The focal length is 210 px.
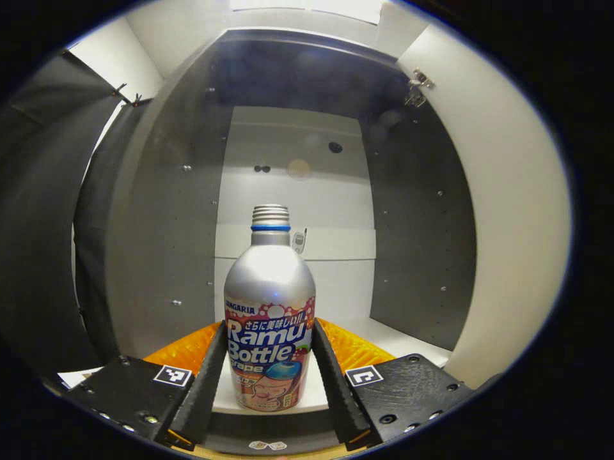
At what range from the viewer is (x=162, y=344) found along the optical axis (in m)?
0.120

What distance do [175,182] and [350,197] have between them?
35.3 cm

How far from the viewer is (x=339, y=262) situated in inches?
15.53

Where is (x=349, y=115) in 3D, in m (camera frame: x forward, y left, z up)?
(0.482, -0.132, 0.357)

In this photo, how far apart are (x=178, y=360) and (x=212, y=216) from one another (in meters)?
0.291

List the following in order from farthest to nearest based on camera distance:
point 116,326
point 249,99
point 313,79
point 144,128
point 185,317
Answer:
point 249,99, point 313,79, point 185,317, point 144,128, point 116,326

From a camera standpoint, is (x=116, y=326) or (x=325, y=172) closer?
(x=116, y=326)

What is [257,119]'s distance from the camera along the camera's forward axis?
1.383 ft

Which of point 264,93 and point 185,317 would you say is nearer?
point 185,317

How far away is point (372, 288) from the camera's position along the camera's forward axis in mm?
412

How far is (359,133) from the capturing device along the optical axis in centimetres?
48.1

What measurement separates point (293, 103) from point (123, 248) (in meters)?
0.519

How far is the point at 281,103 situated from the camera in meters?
0.428

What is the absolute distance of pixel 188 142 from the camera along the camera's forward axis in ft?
0.603

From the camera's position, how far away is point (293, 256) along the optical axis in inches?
4.48

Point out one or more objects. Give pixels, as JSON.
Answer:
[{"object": "white cabinet shelf", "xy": [315, 393]}]

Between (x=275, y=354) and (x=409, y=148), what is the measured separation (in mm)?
386

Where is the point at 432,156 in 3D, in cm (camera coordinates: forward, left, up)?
(26.0, -20.4, 12.8)
